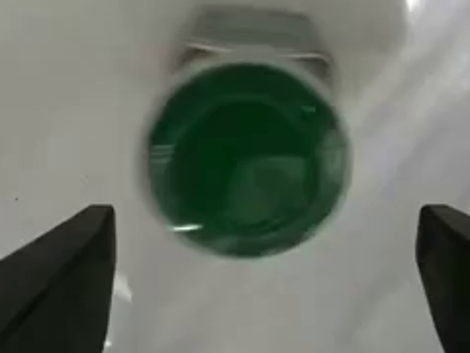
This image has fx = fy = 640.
The span of the green lid @ (x=247, y=150) from edge to edge is two inches.
